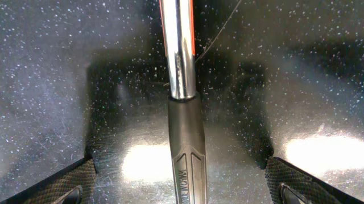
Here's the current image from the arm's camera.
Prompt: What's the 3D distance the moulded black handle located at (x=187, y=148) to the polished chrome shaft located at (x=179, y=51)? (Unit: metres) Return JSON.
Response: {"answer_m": 0.040}

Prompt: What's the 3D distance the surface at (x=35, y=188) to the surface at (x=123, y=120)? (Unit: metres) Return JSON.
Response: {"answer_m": 0.040}

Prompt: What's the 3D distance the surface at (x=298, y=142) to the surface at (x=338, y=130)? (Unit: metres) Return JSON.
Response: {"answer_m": 0.020}

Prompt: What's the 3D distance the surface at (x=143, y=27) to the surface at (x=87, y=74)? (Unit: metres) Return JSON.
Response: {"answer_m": 0.031}

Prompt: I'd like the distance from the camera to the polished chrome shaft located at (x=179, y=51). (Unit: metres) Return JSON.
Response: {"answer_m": 0.067}

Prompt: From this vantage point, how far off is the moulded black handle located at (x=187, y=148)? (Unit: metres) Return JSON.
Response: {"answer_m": 0.079}

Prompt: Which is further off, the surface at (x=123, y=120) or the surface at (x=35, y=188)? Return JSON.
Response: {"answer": "surface at (x=123, y=120)"}

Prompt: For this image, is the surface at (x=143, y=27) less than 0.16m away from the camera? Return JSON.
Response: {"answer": true}

